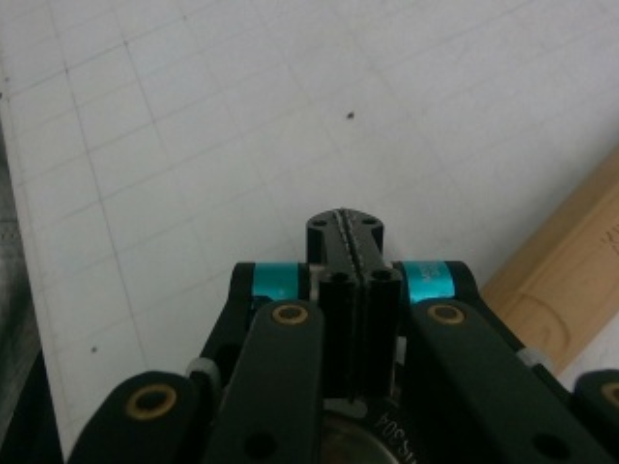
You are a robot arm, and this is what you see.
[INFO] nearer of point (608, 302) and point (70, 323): point (608, 302)
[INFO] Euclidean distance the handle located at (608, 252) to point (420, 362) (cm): 6.1
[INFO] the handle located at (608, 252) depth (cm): 9.6
